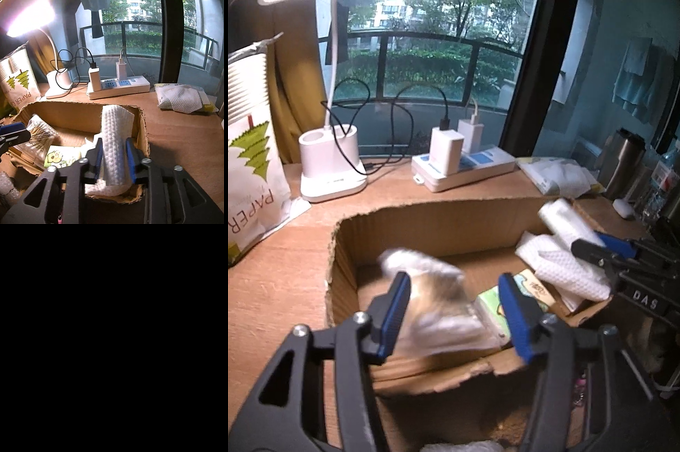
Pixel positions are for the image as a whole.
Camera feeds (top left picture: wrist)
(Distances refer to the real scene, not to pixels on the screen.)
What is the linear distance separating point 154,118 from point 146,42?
0.33 metres

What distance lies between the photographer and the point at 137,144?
165 millimetres

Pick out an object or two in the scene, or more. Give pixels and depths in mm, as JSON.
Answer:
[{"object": "power strip", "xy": [119, 88], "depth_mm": 295}, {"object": "tissue pack", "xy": [182, 98], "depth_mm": 221}, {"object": "torn cardboard box", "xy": [64, 108], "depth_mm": 189}, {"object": "white textured cloth", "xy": [116, 137], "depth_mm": 107}, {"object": "small cartoon packet", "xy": [59, 157], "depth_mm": 141}]

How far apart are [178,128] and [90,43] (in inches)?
18.15

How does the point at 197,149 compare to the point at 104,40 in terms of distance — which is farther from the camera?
the point at 104,40

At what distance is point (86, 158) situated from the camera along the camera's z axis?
81 millimetres

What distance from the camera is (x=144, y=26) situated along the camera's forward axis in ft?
1.00

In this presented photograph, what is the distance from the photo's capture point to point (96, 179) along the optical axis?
67mm

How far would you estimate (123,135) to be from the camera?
0.12 meters

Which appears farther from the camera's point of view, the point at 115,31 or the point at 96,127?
the point at 115,31

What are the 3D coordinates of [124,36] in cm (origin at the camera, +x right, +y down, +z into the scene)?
(4.9, -31.1, 35.6)

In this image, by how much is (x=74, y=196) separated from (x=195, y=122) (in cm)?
27.1

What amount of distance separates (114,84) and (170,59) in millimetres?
234

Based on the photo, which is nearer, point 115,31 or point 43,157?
point 43,157

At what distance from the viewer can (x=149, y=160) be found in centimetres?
7.8

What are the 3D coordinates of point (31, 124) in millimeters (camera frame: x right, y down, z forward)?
(-168, 26, 175)

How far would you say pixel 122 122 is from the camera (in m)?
0.12

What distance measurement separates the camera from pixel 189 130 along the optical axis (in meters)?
0.18
